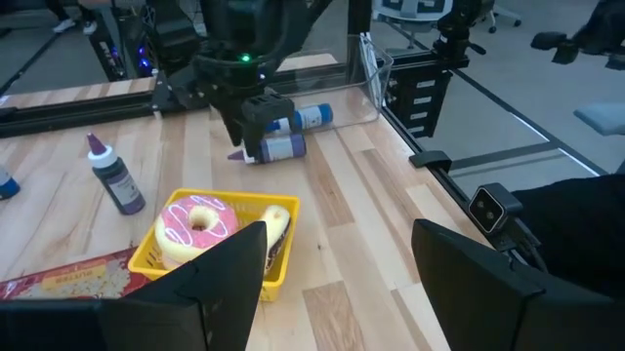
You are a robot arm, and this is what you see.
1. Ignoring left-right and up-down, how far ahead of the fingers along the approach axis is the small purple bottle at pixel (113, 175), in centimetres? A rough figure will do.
27 centimetres
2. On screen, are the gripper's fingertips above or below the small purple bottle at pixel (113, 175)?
Below
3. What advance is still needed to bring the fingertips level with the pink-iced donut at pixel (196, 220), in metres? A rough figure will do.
0.21 metres
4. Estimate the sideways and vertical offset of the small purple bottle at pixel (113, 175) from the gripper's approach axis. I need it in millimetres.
259 millimetres to the left / 74 millimetres down
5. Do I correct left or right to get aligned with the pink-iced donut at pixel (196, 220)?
Left
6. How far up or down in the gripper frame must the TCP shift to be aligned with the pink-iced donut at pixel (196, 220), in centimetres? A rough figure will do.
10 centimetres down
